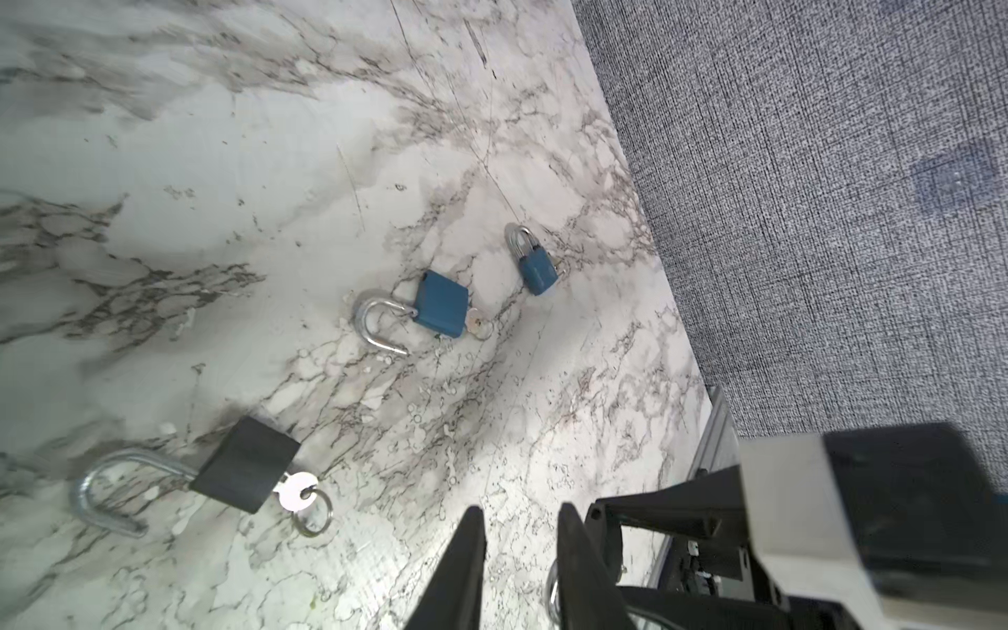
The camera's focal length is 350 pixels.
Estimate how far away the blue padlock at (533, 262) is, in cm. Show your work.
Real size ~ 6.4 cm
Edges: (514, 224), (546, 288)
Apparent size = sqrt((546 - 514)**2 + (288 - 224)**2) = 72 px
Distance from the camera = focal length * real size / apparent size = 350 * 6.4 / 72 = 31.1 cm
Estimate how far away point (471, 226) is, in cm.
30.2
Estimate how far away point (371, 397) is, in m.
0.213
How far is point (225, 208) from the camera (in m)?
0.181
